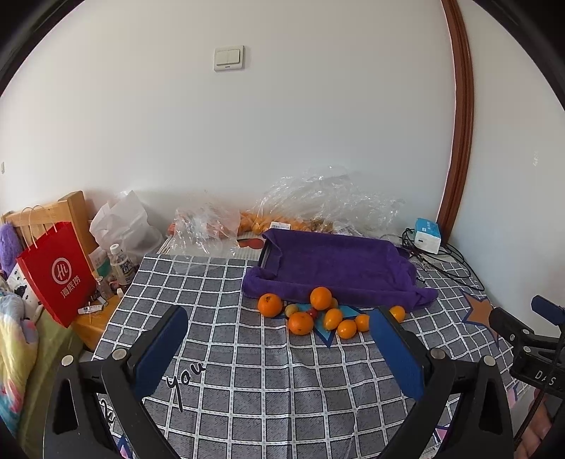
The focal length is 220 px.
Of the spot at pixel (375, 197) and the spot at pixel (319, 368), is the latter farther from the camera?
no
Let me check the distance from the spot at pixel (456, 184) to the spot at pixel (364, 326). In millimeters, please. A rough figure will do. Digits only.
671
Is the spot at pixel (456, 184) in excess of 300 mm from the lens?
yes
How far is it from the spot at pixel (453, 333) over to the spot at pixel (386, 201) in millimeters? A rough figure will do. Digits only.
397
